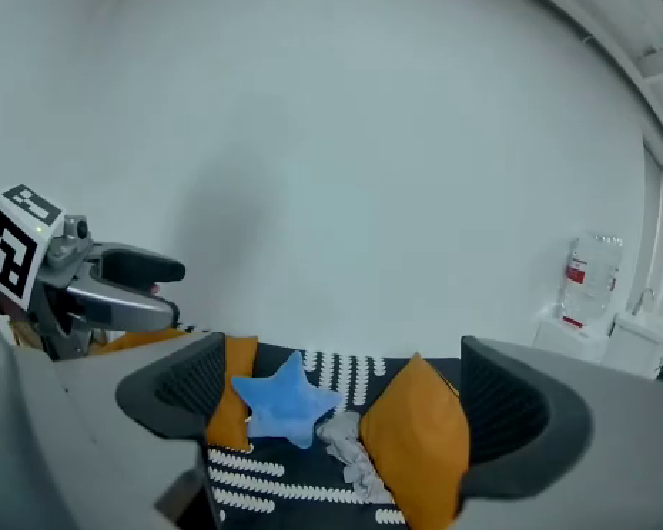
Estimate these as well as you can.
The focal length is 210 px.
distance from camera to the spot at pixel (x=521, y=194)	750mm
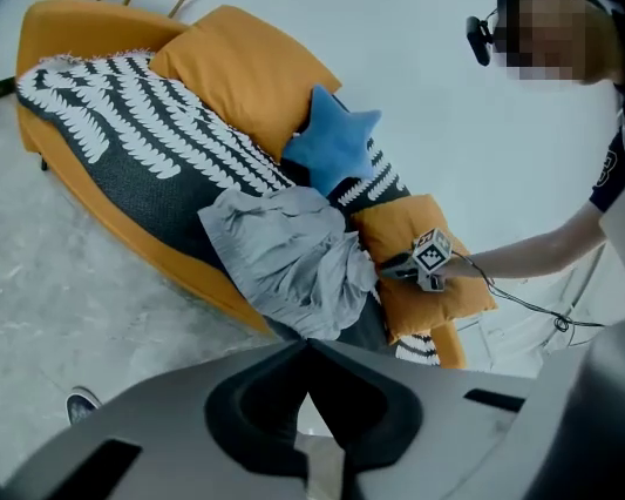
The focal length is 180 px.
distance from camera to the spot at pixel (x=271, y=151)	490mm
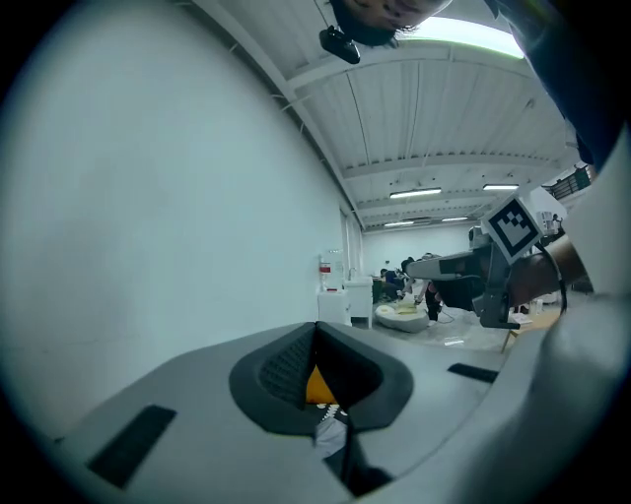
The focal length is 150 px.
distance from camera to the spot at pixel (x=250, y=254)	782mm
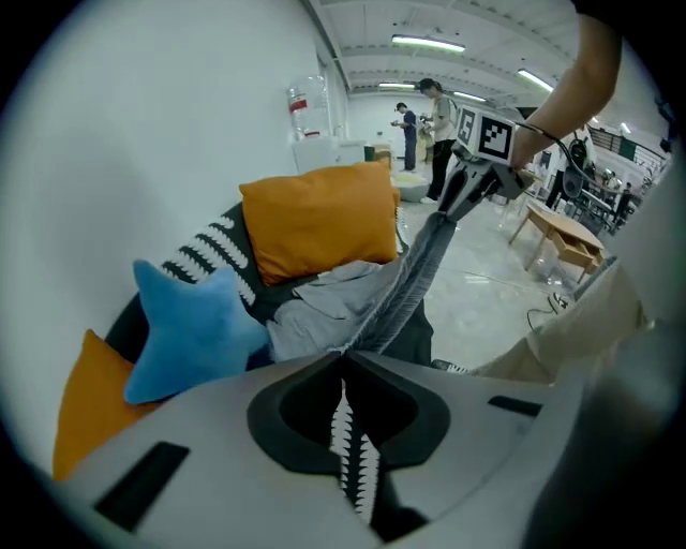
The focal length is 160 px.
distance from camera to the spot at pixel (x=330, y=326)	461mm
